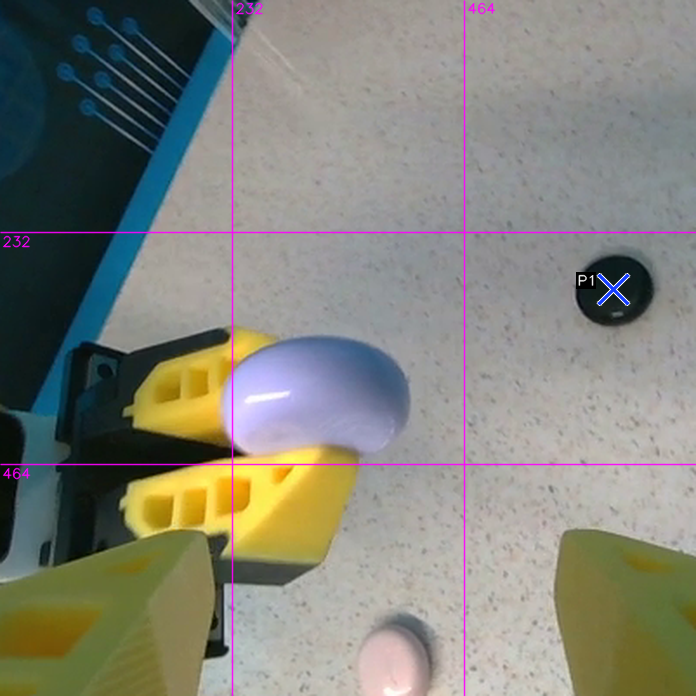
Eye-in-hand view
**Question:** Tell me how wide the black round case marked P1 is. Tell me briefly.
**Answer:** The black round case marked P1 measures 0.049 metres across.

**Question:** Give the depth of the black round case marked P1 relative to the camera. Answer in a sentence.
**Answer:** The scene depth at the black round case marked P1 is 0.439 metres.

